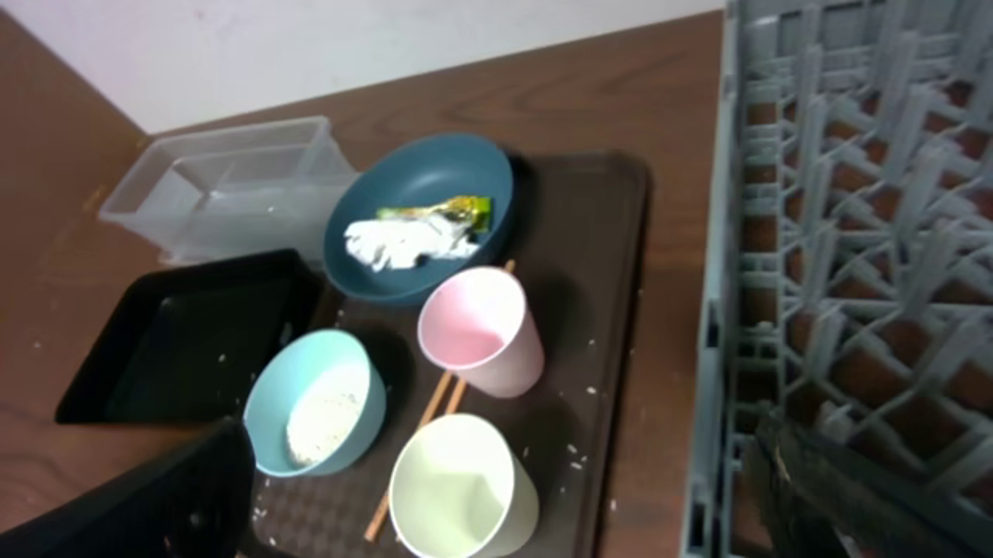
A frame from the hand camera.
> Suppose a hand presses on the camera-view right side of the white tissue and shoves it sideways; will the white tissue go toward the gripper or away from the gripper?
away from the gripper
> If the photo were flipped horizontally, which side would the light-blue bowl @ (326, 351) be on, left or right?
right
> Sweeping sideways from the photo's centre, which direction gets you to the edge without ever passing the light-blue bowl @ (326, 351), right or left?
right
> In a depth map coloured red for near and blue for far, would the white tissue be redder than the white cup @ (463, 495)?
no
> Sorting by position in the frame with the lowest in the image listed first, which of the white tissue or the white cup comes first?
the white cup
